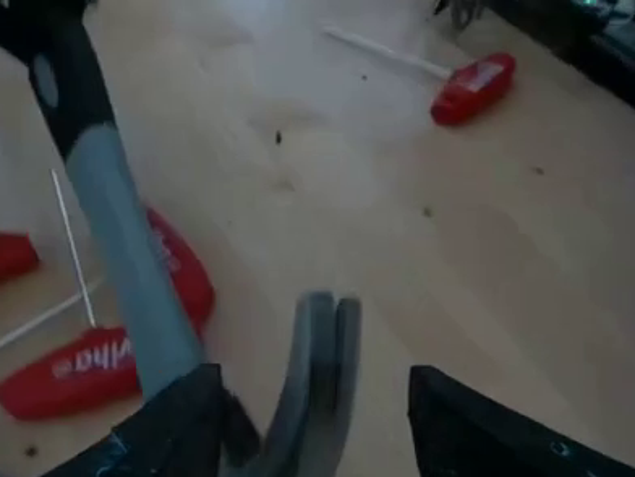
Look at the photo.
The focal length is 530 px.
* **fingers to the thin metal shaft at x=88, y=305 forward along the approach axis:** 4.3 inches
* **the thin metal shaft at x=88, y=305 lateral displacement from the fingertips:** Left 3.3 inches
